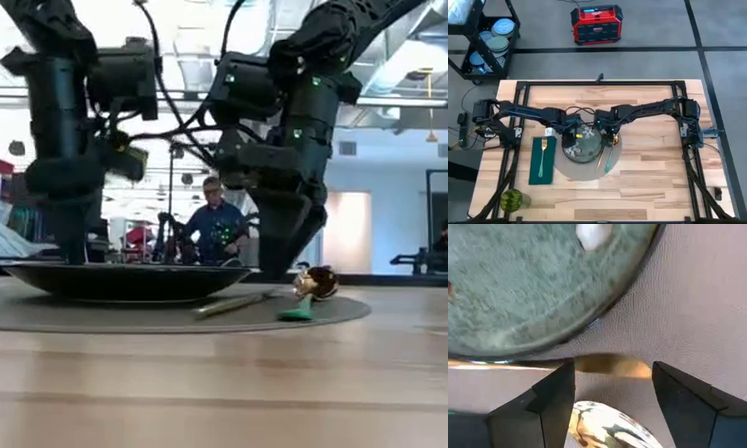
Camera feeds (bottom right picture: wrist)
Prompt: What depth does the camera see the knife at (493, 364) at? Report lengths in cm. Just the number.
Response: 14.3

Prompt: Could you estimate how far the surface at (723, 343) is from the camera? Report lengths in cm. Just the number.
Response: 12.1

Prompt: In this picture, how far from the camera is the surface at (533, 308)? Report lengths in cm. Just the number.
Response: 12.5

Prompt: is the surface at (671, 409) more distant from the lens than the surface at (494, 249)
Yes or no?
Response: no

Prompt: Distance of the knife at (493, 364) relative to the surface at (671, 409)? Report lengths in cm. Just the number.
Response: 12.0

